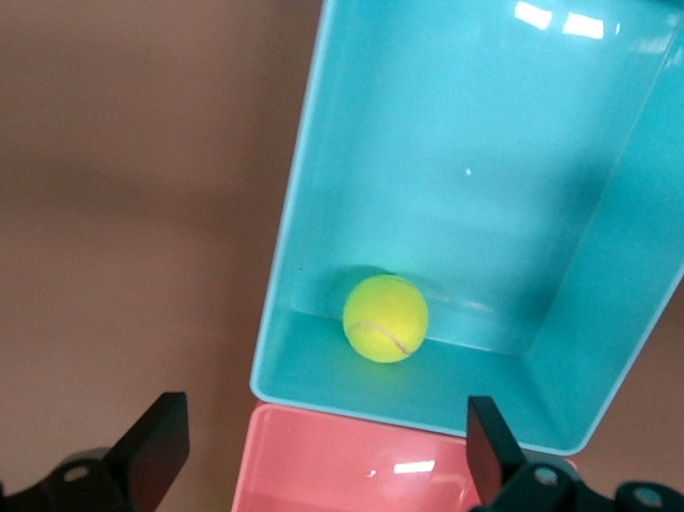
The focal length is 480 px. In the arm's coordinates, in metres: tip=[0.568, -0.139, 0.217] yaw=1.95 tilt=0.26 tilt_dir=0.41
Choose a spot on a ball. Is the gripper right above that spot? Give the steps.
Ball: at (387, 319)
Going straight down, the gripper lands at: (343, 204)
Gap right in the image ≈ 0.031 m
Gap up in the image ≈ -0.070 m
Image right, in the arm's axes = (cos(yaw), sin(yaw)) = (cos(1.95), sin(1.95)) = (-0.370, 0.929)
Image up, in the arm's axes = (-sin(yaw), cos(yaw)) = (-0.929, -0.370)
Move = gap right × image right + gap up × image up = 0.031 × (-0.370, 0.929) + (-0.070) × (-0.929, -0.370) = (0.054, 0.055) m
New position = tip + move = (0.568, -0.139) + (0.054, 0.055) = (0.622, -0.084) m
Length of the move = √(0.054² + 0.055²) = 0.077 m
Lined up (within 0.02 m)? 0.077 ≥ 0.02, so no
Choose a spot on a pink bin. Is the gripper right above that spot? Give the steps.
Pink bin: at (360, 489)
Going straight down, the gripper lands at: (343, 204)
Gap right in the image ≈ 0.011 m
Gap up in the image ≈ -0.309 m
Image right, in the arm's axes = (cos(yaw), sin(yaw)) = (cos(1.95), sin(1.95)) = (-0.370, 0.929)
Image up, in the arm's axes = (-sin(yaw), cos(yaw)) = (-0.929, -0.370)
Move = gap right × image right + gap up × image up = 0.011 × (-0.370, 0.929) + (-0.309) × (-0.929, -0.370) = (0.283, 0.125) m
New position = tip + move = (0.568, -0.139) + (0.283, 0.125) = (0.851, -0.014) m
Length of the move = √(0.283² + 0.125²) = 0.309 m
Lined up (within 0.02 m)? 0.309 ≥ 0.02, so no
